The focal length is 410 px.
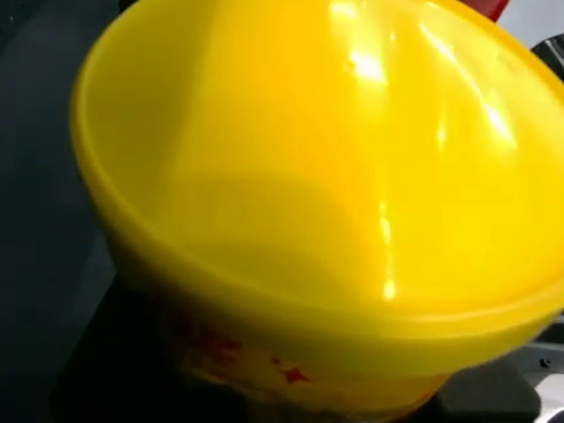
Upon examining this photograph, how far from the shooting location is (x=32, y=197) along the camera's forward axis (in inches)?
10.43

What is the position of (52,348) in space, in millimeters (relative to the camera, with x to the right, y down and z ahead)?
(-123, 73, 207)

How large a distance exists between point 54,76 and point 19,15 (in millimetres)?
86

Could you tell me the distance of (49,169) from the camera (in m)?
0.28

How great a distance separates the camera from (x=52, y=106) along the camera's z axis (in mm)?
324

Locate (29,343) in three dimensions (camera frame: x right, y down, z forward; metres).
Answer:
(-0.135, 0.071, 0.207)

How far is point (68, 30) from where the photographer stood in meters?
0.39

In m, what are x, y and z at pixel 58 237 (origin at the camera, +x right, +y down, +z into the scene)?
(-0.142, 0.017, 0.249)

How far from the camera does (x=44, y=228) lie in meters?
0.25

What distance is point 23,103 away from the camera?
0.32 m

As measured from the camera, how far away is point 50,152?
0.959ft

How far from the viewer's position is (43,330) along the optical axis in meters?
0.21

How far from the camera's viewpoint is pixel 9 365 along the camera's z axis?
0.649 feet
